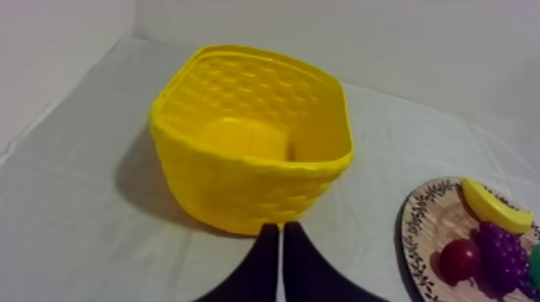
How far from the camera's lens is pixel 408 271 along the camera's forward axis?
0.340 metres

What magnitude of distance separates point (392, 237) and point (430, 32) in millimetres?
452

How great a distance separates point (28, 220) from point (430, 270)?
0.452 metres

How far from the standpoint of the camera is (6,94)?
1.087ft

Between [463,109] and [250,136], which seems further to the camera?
[463,109]

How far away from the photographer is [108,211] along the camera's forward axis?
322 millimetres

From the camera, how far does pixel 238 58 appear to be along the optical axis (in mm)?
437

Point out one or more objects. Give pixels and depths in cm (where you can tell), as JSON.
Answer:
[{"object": "grapes", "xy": [503, 258], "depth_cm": 31.1}, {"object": "basket", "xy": [250, 147]}]

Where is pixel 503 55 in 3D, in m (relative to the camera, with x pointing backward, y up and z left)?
(-0.591, 0.217, -0.521)

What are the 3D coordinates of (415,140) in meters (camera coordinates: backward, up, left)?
(-0.570, 0.021, -0.265)

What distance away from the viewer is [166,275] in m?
0.283

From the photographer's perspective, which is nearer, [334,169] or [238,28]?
[334,169]

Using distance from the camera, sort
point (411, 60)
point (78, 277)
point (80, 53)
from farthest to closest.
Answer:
point (411, 60), point (80, 53), point (78, 277)

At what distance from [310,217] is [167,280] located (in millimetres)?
178

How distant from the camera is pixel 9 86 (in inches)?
13.19

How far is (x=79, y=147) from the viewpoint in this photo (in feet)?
1.258

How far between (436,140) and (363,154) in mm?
204

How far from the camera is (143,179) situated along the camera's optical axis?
0.370 m
